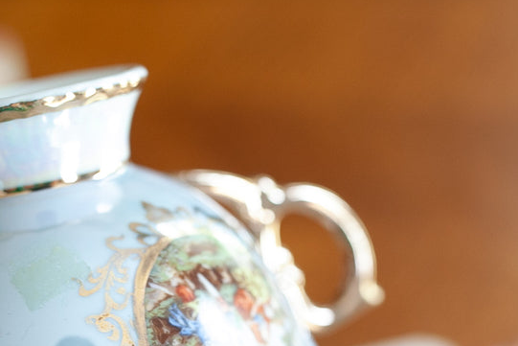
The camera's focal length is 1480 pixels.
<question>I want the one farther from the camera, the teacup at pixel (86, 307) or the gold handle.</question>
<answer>the gold handle</answer>
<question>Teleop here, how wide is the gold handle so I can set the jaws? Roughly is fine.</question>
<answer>21 mm</answer>
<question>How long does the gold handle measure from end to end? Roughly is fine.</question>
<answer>50 mm</answer>
